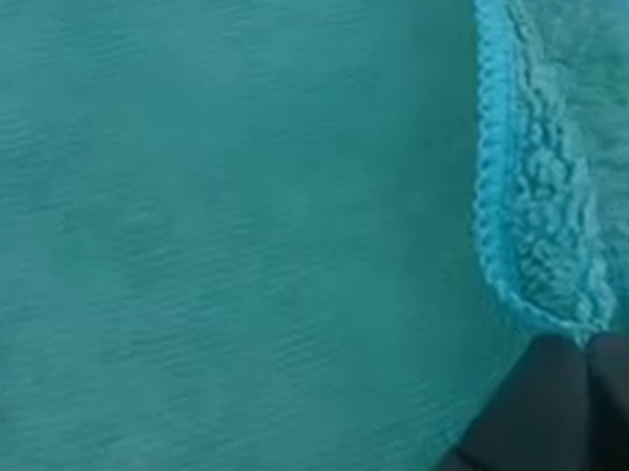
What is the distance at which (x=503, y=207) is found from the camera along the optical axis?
0.127m

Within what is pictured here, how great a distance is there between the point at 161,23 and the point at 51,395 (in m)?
0.064

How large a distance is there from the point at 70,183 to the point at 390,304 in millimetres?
53

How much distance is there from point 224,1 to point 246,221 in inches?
1.63

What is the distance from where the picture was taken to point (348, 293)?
142 millimetres

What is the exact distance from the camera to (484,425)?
0.078 metres

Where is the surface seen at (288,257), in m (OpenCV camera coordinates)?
(-0.003, 0.003, 0.144)

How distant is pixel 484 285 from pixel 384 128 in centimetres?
3.2

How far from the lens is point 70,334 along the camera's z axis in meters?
0.140

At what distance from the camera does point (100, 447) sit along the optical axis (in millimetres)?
135

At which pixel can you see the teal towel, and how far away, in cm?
(89,128), 15.1 cm

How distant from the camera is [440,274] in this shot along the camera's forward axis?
0.143 meters

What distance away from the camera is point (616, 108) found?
152mm

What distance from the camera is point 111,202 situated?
14.7 cm

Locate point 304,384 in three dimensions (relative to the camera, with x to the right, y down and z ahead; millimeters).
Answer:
(-1, 22, 138)
